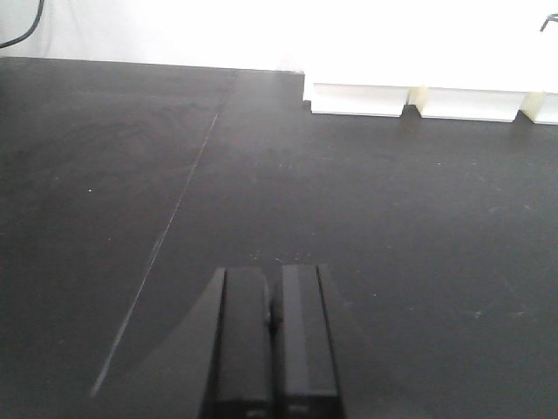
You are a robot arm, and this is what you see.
1. Is the spot at [516, 281] or is the spot at [90, 331] the farther one from the camera? Tell me briefly.
That would be the spot at [516, 281].
2. More than 20 centimeters between the camera and the spot at [238, 258]?
Yes
3. Tell me which of the spot at [51, 369] and the spot at [137, 186] sits nearer to the lens. Tell me briefly.
Pretty sure it's the spot at [51, 369].
4. Report the point-to-point distance between the spot at [238, 258] and the spot at [90, 331]. In cm, please. Tell me briefly.
About 11.9 centimeters.
